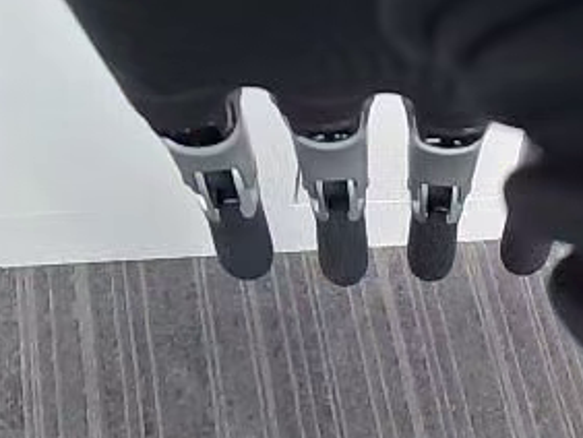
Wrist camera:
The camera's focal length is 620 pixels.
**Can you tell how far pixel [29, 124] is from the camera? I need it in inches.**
Approx. 19 inches

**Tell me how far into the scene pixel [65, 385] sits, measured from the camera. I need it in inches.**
Approx. 25 inches

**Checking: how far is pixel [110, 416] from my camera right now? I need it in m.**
Approx. 0.61 meters

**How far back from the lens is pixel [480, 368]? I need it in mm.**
Approx. 653 millimeters

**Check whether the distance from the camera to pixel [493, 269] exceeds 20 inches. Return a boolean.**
True

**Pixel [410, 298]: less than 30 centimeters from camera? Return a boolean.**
False

